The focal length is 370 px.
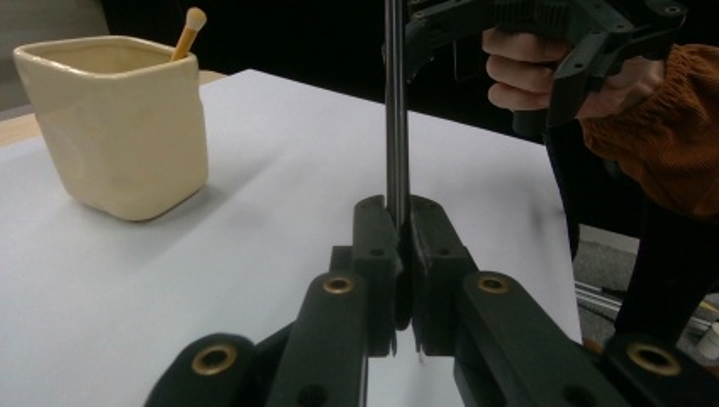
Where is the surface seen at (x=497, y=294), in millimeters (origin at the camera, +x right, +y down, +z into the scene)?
(25, 17, 68)

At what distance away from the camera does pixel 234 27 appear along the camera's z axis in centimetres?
112.8

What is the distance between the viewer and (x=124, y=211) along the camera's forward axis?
259mm

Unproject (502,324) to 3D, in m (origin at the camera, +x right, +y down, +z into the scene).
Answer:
(0.023, 0.020, 0.060)

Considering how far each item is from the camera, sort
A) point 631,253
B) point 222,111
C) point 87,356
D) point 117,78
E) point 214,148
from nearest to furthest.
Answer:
point 87,356 → point 117,78 → point 214,148 → point 222,111 → point 631,253

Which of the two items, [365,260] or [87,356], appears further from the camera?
[87,356]

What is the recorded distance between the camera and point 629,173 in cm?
33.7

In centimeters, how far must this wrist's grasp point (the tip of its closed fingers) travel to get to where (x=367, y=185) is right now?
25.1

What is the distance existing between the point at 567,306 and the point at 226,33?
1228 mm

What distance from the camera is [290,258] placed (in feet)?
0.869

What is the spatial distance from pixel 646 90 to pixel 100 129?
0.390 metres

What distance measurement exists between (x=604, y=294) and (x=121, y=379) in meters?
1.297

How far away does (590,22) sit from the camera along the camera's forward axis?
18.6 centimetres

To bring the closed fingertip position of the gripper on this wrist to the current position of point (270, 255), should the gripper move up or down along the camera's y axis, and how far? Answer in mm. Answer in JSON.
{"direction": "down", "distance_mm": 30}

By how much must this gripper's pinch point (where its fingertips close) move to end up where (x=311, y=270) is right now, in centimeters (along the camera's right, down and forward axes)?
(-4.4, 3.9, 14.5)

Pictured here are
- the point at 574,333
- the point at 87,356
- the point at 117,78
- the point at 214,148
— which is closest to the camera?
the point at 87,356

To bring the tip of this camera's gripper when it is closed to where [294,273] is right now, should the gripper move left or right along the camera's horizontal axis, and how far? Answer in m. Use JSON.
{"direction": "left", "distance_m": 0.055}

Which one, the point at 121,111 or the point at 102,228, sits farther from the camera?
the point at 102,228

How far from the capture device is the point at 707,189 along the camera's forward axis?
0.298 m

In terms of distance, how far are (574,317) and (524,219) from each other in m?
0.117

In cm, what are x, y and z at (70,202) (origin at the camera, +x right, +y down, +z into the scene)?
(-22.1, -0.1, 27.8)

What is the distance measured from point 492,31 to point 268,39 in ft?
3.207

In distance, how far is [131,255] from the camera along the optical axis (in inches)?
9.65

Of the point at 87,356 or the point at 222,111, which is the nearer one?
the point at 87,356

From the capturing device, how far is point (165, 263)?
0.244 metres

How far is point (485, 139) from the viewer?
50.3cm

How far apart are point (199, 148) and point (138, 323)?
13.8 cm
